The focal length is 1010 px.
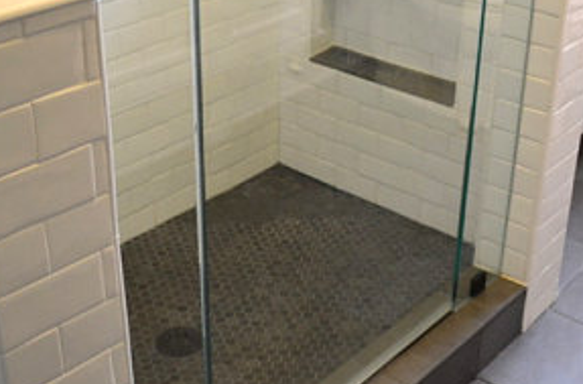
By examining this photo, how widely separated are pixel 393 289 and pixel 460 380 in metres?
0.27

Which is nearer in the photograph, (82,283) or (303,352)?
(82,283)

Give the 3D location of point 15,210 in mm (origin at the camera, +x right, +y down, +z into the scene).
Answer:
(-319, 21, 1170)

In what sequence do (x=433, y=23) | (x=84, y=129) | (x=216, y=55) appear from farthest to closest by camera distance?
(x=433, y=23)
(x=216, y=55)
(x=84, y=129)

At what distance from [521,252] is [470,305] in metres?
0.18

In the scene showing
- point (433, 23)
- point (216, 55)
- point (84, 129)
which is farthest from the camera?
point (433, 23)

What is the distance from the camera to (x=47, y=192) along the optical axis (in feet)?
3.91

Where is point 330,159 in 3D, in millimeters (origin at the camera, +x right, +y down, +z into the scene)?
(75, -64, 1957)

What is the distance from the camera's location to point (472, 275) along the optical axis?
2.30 m

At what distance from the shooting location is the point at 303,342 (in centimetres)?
194

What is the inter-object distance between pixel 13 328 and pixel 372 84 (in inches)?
38.3

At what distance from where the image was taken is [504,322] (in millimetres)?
2308

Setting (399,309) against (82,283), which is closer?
(82,283)

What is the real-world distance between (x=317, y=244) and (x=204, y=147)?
43cm

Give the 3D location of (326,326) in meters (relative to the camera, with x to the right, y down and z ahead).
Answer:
(0.07, 0.26, 1.99)

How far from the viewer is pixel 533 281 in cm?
236

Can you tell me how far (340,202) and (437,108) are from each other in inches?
11.4

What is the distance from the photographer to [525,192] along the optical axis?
89.5 inches

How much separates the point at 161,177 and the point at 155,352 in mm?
309

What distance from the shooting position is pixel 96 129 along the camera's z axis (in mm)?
1211

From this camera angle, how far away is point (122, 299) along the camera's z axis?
1346 millimetres

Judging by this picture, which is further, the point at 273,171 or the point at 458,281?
the point at 458,281

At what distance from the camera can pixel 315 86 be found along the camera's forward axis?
1.90 m
